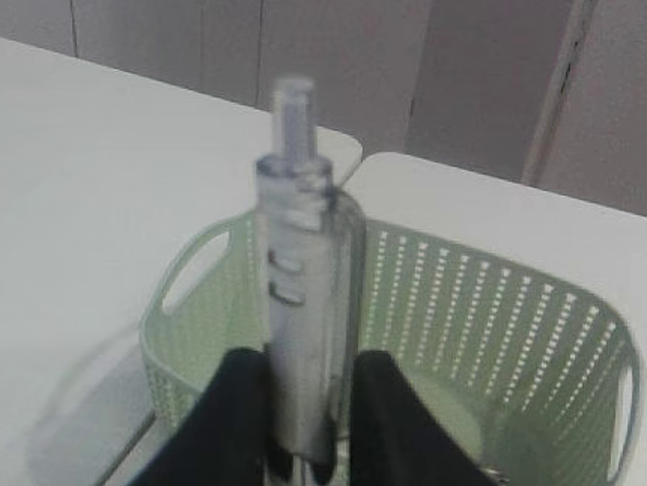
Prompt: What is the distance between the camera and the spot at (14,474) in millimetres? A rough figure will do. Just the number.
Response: 372

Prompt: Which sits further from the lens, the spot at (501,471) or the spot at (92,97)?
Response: spot at (92,97)

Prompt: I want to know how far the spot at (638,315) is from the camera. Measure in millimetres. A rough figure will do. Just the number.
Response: 515

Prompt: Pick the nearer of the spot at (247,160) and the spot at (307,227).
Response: spot at (307,227)

